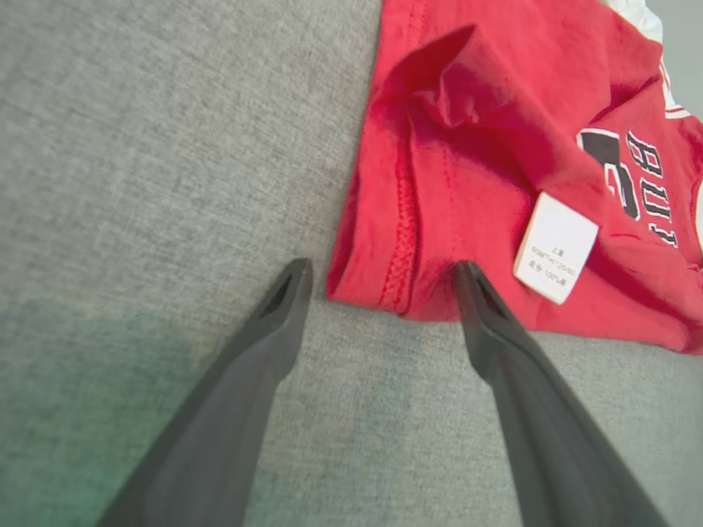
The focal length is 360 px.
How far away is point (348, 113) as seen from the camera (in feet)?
0.352

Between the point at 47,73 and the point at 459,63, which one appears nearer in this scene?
the point at 47,73

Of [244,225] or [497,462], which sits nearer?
[244,225]

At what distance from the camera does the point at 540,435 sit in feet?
0.196

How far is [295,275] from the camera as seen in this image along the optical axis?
9.0 cm

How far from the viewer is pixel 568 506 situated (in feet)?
0.168

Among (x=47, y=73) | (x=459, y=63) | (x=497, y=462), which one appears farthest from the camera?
(x=497, y=462)

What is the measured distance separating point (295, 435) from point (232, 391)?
35mm

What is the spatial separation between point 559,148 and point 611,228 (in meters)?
0.057

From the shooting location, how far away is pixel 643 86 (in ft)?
0.694

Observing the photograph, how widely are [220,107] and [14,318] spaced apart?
6.1cm

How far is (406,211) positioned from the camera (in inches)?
4.12

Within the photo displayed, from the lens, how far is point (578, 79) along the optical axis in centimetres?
16.4

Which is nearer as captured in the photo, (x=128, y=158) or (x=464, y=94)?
(x=128, y=158)

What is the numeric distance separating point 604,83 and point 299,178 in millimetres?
178

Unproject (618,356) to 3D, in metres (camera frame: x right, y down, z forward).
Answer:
(0.148, 0.052, 0.187)

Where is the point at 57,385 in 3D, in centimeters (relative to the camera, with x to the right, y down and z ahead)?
(-5.6, 2.3, 7.0)

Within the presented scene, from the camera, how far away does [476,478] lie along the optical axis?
0.128 m

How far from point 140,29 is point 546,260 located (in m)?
0.132

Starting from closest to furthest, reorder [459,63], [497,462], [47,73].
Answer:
[47,73], [459,63], [497,462]

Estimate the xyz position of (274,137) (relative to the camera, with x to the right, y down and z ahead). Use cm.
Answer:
(-2.0, -3.3, 9.4)

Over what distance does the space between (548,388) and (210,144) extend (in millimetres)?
90

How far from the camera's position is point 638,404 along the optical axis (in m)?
0.198
